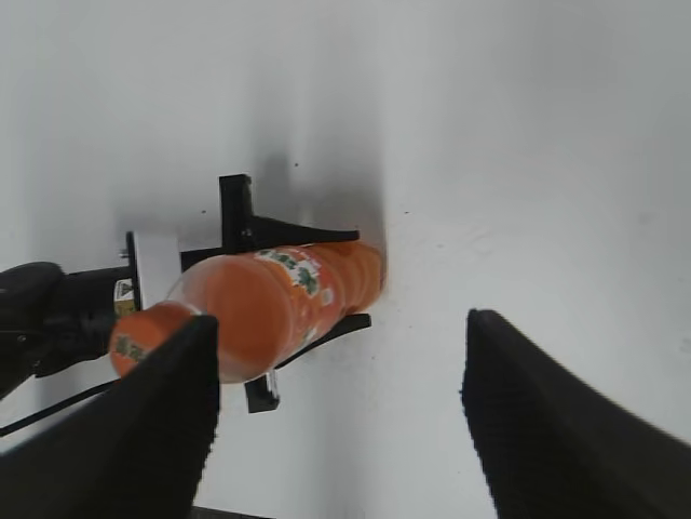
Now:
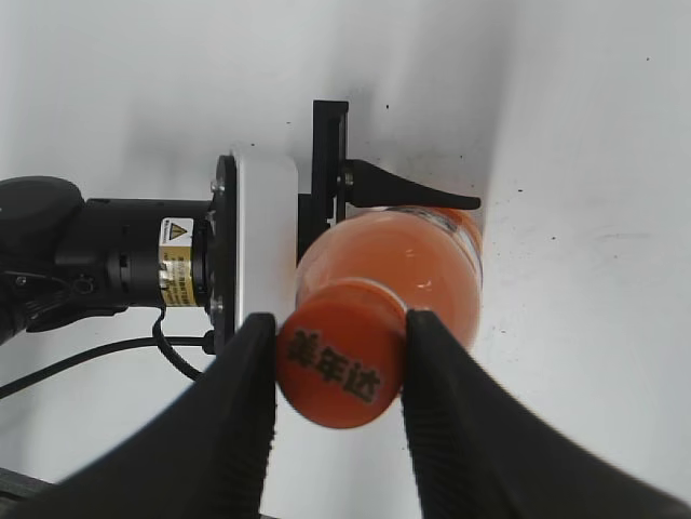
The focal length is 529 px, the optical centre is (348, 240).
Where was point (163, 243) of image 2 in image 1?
[117, 299]
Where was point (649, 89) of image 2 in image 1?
[485, 117]
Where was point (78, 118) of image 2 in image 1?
[77, 211]
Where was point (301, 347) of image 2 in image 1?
[120, 345]
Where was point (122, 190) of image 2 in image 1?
[116, 262]
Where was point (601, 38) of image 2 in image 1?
[442, 84]
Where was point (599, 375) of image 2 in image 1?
hidden
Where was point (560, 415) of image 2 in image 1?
hidden
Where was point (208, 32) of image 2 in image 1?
[160, 130]
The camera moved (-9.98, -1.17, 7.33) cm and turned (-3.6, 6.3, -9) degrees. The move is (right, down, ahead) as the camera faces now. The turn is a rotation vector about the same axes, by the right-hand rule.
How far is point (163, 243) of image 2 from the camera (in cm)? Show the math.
In image 1: (117, 299)
Lens distortion: small
With the camera's turn undone = (117, 299) rotated by (3.6, -6.3, 9) degrees = (41, 225)
Shift in x = 41 − 163 = -122 px
Pixels from centre = 41 − 348 = -307 px
Depth = (focal length × move right − pixels from centre × move ahead) / shift = (529 × (-9.98) − (-307) × 7.33) / (-122) = (-5279.42 − (-2250.31)) / (-122) = -3029.11 / (-122) = 24.8 cm
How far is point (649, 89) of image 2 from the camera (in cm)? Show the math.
In image 1: (485, 117)
Lens distortion: small
With the camera's turn undone = (485, 117) rotated by (3.6, -6.3, 9) degrees = (446, 103)
Shift in x = 446 − 649 = -203 px
Pixels from centre = 446 − 348 = 98 px
Depth = (focal length × move right − pixels from centre × move ahead) / shift = (529 × (-9.98) − 98 × 7.33) / (-203) = (-5279.42 − 718.34) / (-203) = -5997.76 / (-203) = 29.5 cm
